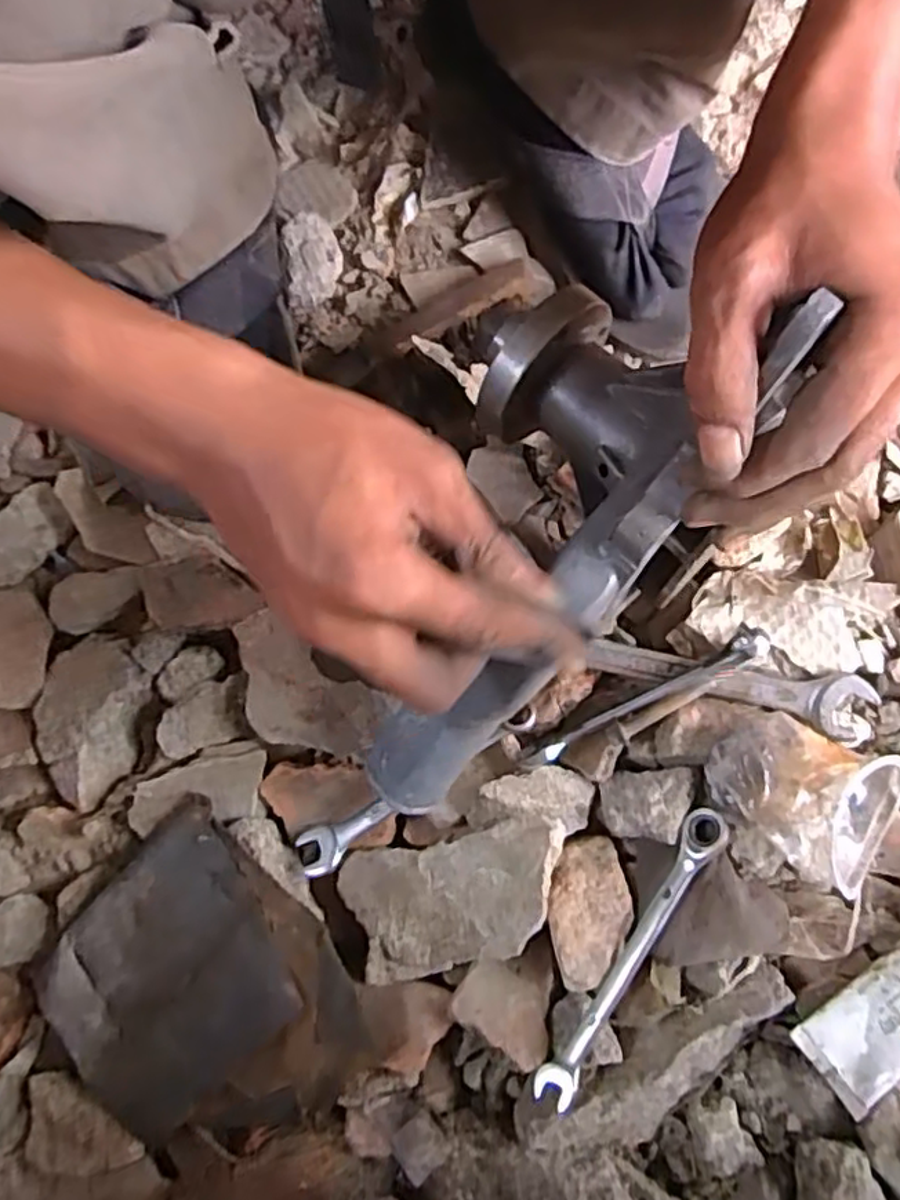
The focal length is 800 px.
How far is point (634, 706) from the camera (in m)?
0.415
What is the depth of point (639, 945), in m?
0.393
